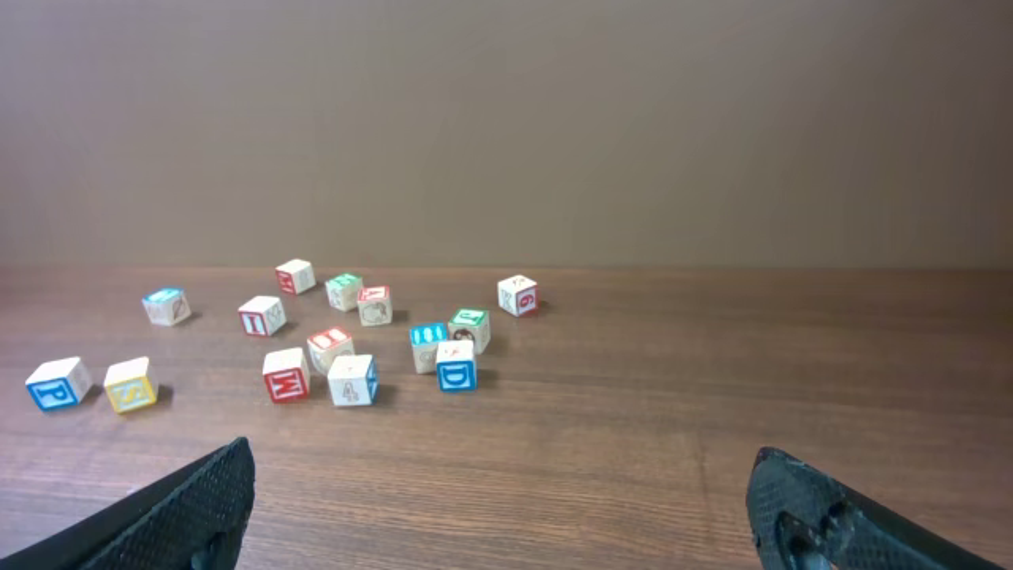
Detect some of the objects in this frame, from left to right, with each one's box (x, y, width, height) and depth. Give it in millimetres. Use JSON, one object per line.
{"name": "white letter block", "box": [25, 358, 67, 54], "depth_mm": 428}
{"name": "white letter block", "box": [103, 356, 55, 57], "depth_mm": 418}
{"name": "white letter block", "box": [142, 288, 50, 38], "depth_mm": 552}
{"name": "white letter block", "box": [239, 296, 47, 40], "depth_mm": 514}
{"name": "white letter block", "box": [263, 347, 47, 57], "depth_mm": 419}
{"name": "white letter block", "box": [275, 260, 42, 34], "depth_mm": 603}
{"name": "white letter block", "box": [307, 328, 48, 47], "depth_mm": 445}
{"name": "white letter block", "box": [326, 274, 36, 38], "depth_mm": 556}
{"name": "white letter block", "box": [328, 355, 50, 52], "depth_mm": 405}
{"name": "white letter block", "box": [358, 287, 35, 39], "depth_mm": 519}
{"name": "white letter block", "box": [410, 323, 38, 51], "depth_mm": 442}
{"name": "white letter block", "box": [437, 340, 39, 53], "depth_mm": 413}
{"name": "white letter block", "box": [448, 309, 43, 46], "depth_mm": 458}
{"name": "white letter block", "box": [499, 276, 39, 41], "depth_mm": 518}

